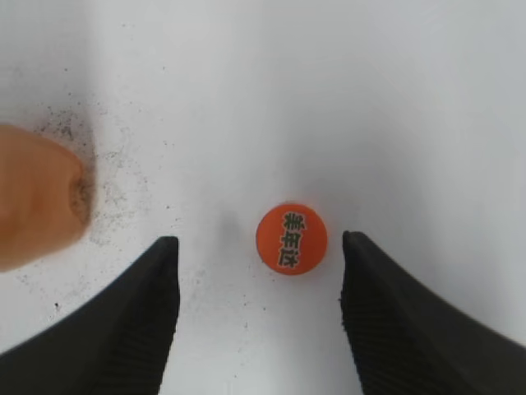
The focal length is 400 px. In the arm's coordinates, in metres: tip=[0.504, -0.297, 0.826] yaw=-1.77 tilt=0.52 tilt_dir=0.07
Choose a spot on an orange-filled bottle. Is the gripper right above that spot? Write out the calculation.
Orange-filled bottle: pixel (44, 214)
Where the gripper would land: (273, 254)
Offset right in the image ≈ -0.083 m
Offset up in the image ≈ 0.016 m
Image right, in the arm's axes = (cos(yaw), sin(yaw)) = (cos(-1.77), sin(-1.77)) = (-0.198, -0.980)
Image up, in the arm's axes = (-sin(yaw), cos(yaw)) = (0.980, -0.198)
Move = offset right × image right + offset up × image up = -0.083 × (-0.198, -0.980) + 0.016 × (0.980, -0.198) = (0.032, 0.078) m
New position = tip + move = (0.504, -0.297) + (0.032, 0.078) = (0.536, -0.219) m
Length of the move = √(0.032² + 0.078²) = 0.084 m
Lined up (within 0.02 m)? 0.084 ≥ 0.02, so no
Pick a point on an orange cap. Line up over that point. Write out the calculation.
Orange cap: pixel (291, 236)
Where the gripper would land: (273, 254)
Offset right in the image ≈ 0.007 m
Offset up in the image ≈ 0.006 m
Image right, in the arm's axes = (cos(yaw), sin(yaw)) = (cos(-1.77), sin(-1.77)) = (-0.198, -0.980)
Image up, in the arm's axes = (-sin(yaw), cos(yaw)) = (0.980, -0.198)
Move = offset right × image right + offset up × image up = 0.007 × (-0.198, -0.980) + 0.006 × (0.980, -0.198) = (0.004, -0.008) m
New position = tip + move = (0.504, -0.297) + (0.004, -0.008) = (0.508, -0.305) m
Length of the move = √(0.004² + (-0.008)²) = 0.009 m
Lined up to begin with (within 0.02 m)? 0.009 < 0.02, so yes
